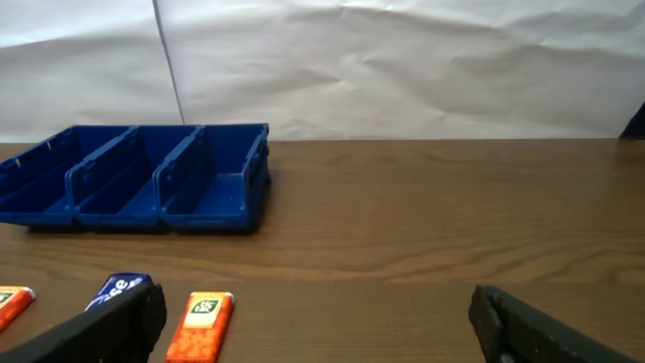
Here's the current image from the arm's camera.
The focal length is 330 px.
[request] Taking the camera as the origin, where is the orange packet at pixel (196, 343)? Express it as x, y, z in inches along x forward, y right, z down.
[reply] (9.9, -3.8, 4.8)
